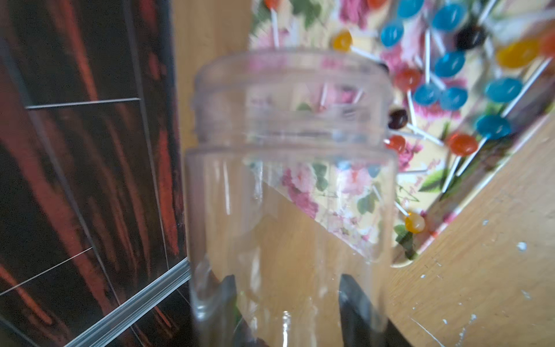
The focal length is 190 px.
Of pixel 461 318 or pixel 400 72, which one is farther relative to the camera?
pixel 461 318

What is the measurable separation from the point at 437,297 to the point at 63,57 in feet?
1.43

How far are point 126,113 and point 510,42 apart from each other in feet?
1.26

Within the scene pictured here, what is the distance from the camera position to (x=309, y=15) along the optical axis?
15.8 cm

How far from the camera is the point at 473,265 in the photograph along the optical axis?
15.7 centimetres

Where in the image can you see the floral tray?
(303,186)

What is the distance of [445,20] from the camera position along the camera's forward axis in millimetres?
119

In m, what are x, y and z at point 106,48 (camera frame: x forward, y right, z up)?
(0.226, -0.207, 0.139)

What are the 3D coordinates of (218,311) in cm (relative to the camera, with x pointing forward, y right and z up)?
(7.1, -2.4, -4.6)

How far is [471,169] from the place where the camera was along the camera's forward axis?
135 mm

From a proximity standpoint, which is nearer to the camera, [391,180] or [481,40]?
[481,40]

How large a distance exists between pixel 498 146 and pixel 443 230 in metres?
0.07

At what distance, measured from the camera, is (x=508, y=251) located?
142 millimetres

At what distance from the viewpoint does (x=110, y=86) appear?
244mm

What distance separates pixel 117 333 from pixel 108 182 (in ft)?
1.18

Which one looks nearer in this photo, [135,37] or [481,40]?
[481,40]

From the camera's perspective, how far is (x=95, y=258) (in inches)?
12.80

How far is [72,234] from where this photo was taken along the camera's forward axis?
28.2cm
